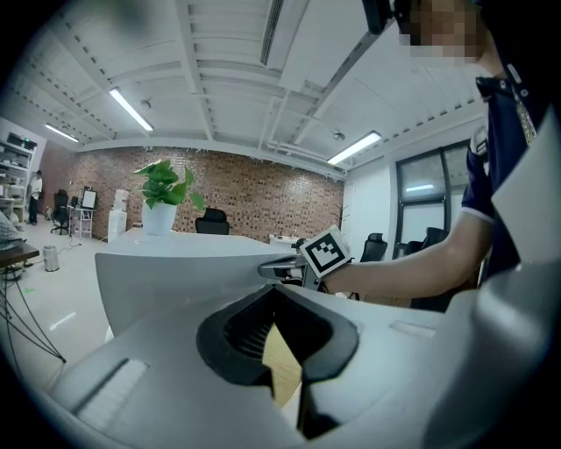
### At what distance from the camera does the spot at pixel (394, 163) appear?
2099 mm from the camera.

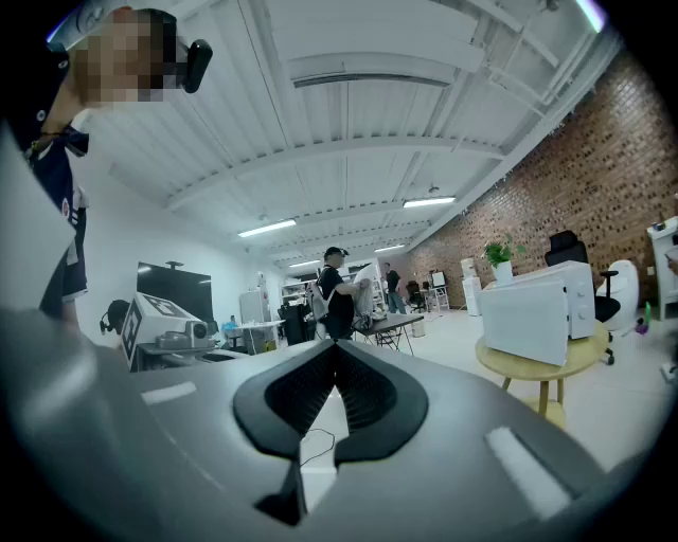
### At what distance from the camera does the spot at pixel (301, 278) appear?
4459 mm from the camera.

